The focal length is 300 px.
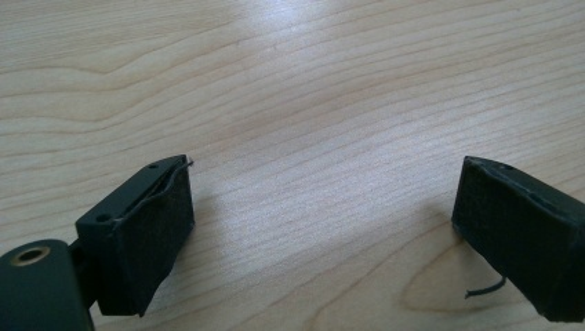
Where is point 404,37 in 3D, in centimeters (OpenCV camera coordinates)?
(5.1, -5.8, 13.6)

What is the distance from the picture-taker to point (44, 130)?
0.387 ft

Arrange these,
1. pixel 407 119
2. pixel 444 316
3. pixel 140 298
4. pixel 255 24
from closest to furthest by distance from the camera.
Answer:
pixel 140 298, pixel 444 316, pixel 407 119, pixel 255 24

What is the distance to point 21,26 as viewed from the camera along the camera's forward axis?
0.463 ft

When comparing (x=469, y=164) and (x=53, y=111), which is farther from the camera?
(x=53, y=111)

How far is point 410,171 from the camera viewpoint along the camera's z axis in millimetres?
109

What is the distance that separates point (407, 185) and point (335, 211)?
0.03 meters

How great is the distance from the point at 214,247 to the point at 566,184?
0.412ft

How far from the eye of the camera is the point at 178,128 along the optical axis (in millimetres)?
118

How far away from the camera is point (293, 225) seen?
10.2cm

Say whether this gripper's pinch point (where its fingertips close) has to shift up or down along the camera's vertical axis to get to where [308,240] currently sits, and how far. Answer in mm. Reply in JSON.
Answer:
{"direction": "down", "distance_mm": 17}

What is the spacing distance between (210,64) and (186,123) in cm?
3.1

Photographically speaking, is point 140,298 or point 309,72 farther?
point 309,72

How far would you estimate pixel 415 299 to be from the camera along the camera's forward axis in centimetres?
9.1

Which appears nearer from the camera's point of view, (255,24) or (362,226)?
(362,226)

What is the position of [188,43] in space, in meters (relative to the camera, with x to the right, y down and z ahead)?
(-0.047, -0.056, 0.136)

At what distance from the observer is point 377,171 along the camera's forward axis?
0.358 feet

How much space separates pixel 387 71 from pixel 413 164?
0.145ft

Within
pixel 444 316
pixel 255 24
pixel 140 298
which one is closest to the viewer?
pixel 140 298

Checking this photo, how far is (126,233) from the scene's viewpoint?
0.202 ft

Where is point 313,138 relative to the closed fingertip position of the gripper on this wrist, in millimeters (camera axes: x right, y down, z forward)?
(-1, -18, 2)

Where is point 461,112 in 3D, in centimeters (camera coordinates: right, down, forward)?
(6.8, -2.1, 11.9)

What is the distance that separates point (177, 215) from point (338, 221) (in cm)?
5.2

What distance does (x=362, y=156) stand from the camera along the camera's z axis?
0.367 ft

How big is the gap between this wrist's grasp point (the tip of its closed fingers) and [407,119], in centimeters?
4.4

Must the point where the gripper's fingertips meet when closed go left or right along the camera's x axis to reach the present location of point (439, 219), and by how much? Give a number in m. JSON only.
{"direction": "right", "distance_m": 0.040}

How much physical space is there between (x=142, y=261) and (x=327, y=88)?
92 millimetres
